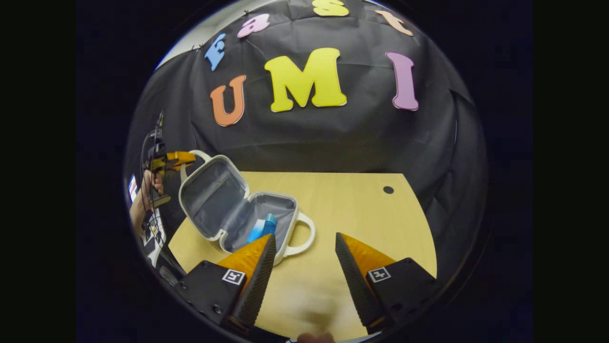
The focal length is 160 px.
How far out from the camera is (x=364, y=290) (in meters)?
0.070

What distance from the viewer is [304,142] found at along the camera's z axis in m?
0.773

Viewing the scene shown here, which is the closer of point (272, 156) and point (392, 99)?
point (392, 99)

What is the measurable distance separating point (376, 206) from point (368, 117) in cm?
45.2

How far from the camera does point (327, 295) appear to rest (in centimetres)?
31.8

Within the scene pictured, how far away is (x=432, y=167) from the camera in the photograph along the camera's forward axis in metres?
0.667

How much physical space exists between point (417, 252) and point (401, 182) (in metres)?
0.442

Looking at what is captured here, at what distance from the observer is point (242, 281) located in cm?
7.3

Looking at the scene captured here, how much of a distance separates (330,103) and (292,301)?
85.5 cm

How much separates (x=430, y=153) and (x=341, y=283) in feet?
2.713

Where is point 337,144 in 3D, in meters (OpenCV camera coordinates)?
(0.176, -0.237, 0.738)

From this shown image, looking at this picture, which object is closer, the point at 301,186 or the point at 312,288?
the point at 312,288

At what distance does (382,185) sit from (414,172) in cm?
25.8

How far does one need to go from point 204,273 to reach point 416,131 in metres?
0.893

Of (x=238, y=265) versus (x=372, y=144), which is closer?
(x=238, y=265)

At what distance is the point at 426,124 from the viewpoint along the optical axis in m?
0.537

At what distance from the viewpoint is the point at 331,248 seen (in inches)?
18.05

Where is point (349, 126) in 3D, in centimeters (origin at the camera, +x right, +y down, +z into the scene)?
(22.5, -31.6, 66.6)

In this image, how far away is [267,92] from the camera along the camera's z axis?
0.640 meters

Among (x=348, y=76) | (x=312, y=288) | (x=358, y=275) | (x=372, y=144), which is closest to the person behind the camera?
(x=358, y=275)

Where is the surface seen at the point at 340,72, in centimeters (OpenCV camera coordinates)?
(16.9, -56.9, 50.4)

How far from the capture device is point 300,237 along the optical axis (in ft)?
1.671

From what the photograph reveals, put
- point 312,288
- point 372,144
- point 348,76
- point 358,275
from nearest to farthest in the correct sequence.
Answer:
point 358,275, point 312,288, point 348,76, point 372,144
